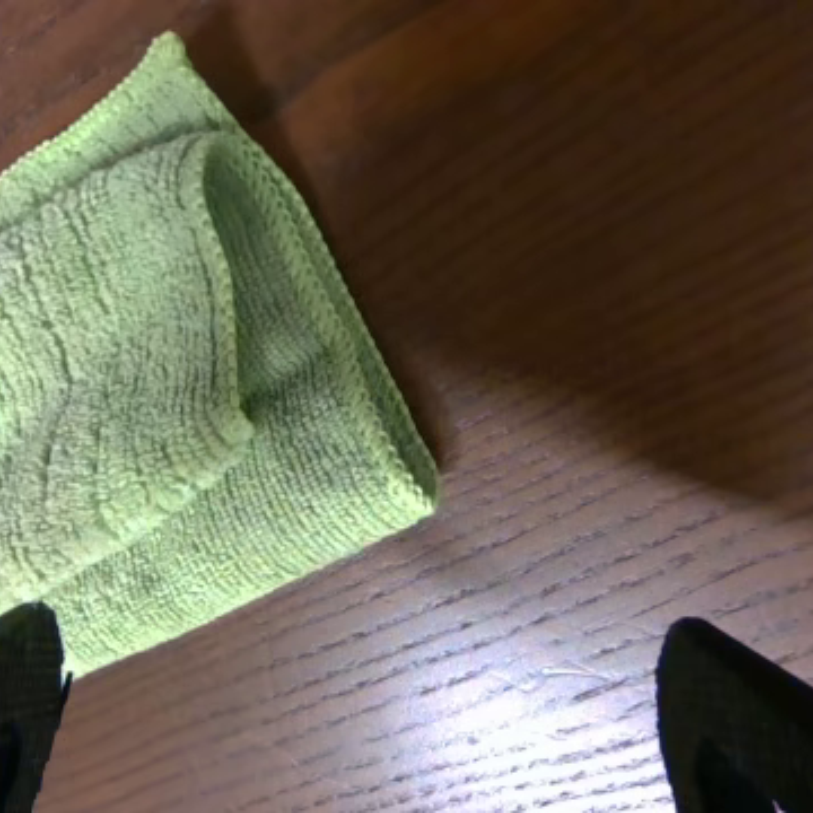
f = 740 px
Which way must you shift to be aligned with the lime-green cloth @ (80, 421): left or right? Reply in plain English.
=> In this image, the lime-green cloth @ (80, 421) sits on the gripper's left.
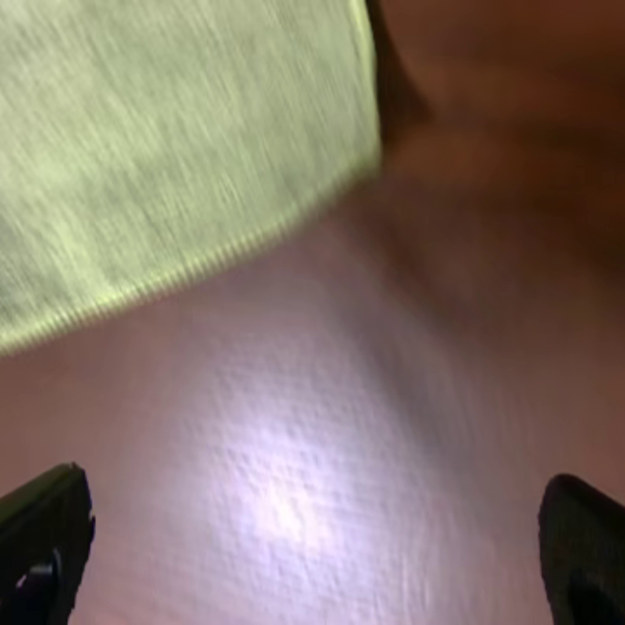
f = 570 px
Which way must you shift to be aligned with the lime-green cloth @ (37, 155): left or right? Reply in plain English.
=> In this image, the lime-green cloth @ (37, 155) sits on the gripper's left.
